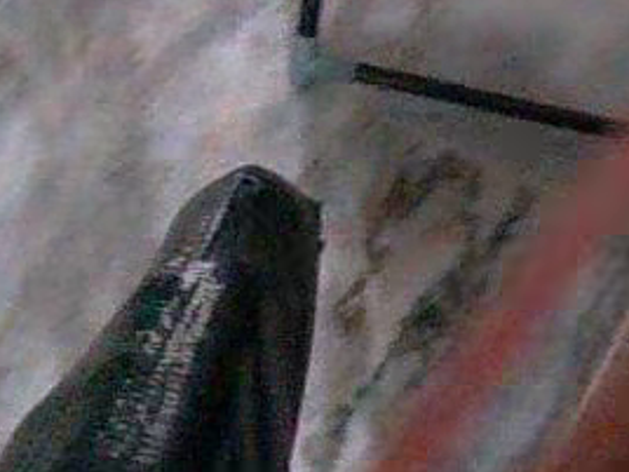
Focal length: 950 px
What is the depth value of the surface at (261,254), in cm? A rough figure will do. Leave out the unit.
8

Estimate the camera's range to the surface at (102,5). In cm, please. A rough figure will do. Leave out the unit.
86

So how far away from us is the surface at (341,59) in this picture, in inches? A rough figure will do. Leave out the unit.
32

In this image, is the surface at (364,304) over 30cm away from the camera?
yes

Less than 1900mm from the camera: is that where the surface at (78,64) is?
yes

